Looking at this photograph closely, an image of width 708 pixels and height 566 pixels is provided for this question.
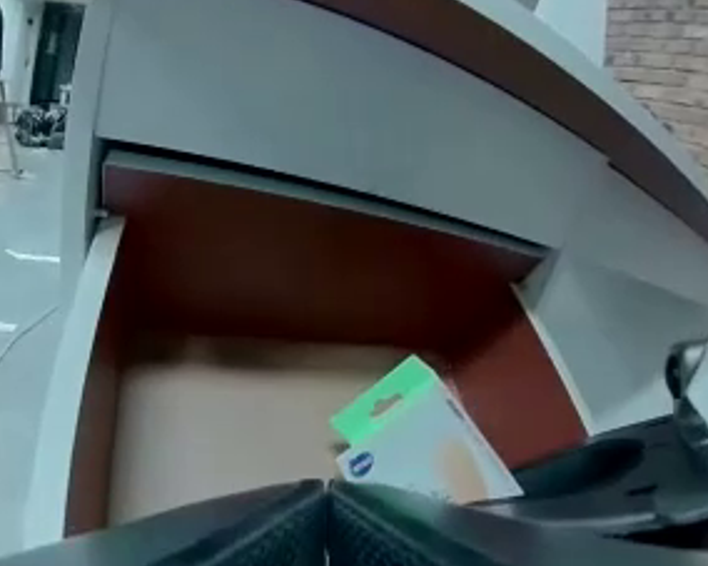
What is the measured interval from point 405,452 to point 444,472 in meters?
0.02

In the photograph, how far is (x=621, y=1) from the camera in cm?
105.2

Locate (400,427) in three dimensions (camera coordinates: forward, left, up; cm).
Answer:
(18.8, -2.5, -7.5)

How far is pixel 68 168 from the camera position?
135mm

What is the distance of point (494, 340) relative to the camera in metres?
0.31

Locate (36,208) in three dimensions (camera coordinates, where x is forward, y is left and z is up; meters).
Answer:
(1.769, 1.865, 0.460)

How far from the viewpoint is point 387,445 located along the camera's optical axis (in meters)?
0.19

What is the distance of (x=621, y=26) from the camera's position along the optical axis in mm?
1070

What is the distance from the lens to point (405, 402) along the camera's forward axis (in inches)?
7.58

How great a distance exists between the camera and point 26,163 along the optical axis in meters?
2.62

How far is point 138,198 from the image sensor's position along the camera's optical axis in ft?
0.53

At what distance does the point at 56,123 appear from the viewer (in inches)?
135.95

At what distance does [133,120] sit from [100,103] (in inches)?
0.62

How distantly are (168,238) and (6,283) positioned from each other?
1457 millimetres

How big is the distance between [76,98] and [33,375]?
999mm

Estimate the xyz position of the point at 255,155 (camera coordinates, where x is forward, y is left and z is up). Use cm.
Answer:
(16.4, 4.5, 5.9)
